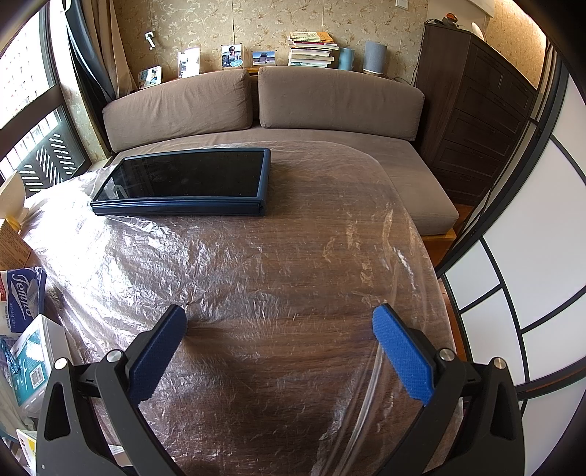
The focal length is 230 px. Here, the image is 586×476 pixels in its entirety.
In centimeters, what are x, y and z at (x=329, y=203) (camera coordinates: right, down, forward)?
(3.4, -3.1, 15.8)

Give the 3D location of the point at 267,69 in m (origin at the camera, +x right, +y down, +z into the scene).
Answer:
(-0.068, -0.856, 0.846)

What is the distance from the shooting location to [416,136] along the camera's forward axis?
1.120 m

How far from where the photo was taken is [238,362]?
0.098 metres

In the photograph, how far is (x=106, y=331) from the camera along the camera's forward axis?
0.101m

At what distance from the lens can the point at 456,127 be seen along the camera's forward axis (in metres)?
0.836

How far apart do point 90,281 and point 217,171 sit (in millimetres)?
129

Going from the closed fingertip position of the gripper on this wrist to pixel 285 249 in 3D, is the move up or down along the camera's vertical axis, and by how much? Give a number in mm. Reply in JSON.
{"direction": "up", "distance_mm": 34}

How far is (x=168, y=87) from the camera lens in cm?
85.0

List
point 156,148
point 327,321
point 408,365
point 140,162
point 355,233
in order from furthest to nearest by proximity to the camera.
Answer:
point 156,148, point 140,162, point 355,233, point 327,321, point 408,365

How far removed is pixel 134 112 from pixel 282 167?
1.306 m

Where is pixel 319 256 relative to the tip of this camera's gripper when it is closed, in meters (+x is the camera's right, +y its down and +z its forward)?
(0.022, -0.030, 0.004)

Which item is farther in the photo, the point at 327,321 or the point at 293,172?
the point at 293,172

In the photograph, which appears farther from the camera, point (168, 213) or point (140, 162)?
point (140, 162)

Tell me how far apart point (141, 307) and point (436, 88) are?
1.533 metres

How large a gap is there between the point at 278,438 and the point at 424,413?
69 millimetres

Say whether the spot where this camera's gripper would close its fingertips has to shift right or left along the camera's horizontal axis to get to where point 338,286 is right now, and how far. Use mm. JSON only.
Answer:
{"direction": "right", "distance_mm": 31}

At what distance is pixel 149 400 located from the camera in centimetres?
8.2

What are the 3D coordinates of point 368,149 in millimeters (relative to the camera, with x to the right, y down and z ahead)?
(436, -482, 992)

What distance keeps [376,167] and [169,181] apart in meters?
0.181

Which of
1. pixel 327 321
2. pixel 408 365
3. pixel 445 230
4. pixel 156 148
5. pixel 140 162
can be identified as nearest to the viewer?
pixel 408 365

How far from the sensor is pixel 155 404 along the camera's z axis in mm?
81

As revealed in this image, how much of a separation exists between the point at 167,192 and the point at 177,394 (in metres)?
0.133

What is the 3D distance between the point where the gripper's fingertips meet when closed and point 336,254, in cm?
4.5

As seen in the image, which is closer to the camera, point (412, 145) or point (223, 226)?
point (223, 226)

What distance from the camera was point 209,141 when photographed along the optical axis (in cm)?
102.5

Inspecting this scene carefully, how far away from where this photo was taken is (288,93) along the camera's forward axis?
0.930 m
